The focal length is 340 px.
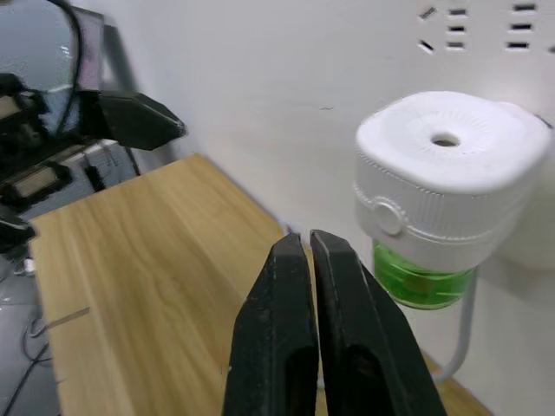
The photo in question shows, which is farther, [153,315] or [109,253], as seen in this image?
[109,253]

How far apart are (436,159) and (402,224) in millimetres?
24

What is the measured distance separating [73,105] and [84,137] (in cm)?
1.8

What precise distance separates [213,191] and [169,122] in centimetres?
38.9

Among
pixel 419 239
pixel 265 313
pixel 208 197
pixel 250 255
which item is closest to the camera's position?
pixel 265 313

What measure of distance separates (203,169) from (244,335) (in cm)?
55.9

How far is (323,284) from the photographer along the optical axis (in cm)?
7.4

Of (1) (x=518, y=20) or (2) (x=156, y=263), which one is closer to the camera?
(1) (x=518, y=20)

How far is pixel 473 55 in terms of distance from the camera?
0.145m

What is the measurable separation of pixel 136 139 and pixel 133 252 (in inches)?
12.53

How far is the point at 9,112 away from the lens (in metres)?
0.166

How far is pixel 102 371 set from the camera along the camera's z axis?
1.075 ft

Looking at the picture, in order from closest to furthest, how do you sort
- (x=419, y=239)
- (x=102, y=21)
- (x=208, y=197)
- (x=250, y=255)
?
(x=419, y=239), (x=250, y=255), (x=208, y=197), (x=102, y=21)

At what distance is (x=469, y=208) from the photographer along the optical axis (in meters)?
0.100

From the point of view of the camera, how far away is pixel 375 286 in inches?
2.90

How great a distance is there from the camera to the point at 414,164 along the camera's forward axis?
0.104 metres

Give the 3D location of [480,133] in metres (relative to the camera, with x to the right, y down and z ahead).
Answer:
(0.070, -0.025, 0.112)

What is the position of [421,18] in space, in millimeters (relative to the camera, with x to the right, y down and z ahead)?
(74, -96, 165)

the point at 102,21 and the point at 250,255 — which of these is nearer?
the point at 250,255

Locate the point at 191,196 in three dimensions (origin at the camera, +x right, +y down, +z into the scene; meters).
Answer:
(-0.137, -0.019, 0.543)

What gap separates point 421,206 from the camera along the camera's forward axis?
0.106 metres

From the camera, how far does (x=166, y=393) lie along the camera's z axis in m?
0.309

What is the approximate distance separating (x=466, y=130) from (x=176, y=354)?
1.076 feet
